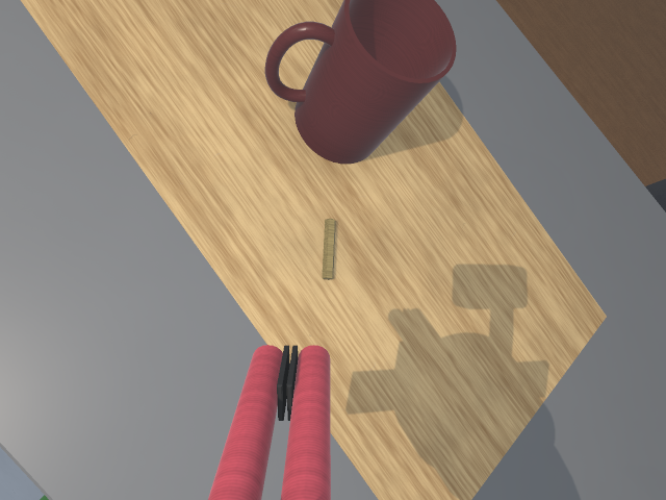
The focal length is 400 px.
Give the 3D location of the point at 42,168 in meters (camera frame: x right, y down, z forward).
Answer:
(-0.193, -0.054, 0.267)

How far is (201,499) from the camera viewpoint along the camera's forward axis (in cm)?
25.2

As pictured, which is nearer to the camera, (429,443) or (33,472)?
(33,472)

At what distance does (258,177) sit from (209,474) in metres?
0.212

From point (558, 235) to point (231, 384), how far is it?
1.173ft

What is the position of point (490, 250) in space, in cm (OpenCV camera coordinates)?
(15.1, 0.1, 38.6)

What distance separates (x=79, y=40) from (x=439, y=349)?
0.368 metres

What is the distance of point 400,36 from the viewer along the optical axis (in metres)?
0.306

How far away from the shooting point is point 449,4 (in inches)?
17.87

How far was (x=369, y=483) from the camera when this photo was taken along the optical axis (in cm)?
29.1

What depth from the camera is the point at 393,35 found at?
0.307 metres

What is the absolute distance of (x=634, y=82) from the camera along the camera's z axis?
7.326 ft

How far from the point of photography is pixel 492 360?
1.165ft

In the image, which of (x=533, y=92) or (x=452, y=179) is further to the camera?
(x=533, y=92)

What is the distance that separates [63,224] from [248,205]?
0.122m

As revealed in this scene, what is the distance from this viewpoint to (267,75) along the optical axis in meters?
0.289

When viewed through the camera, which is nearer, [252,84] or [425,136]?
[252,84]

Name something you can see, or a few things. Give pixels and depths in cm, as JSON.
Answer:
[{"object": "mug", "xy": [358, 85], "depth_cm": 26.1}]
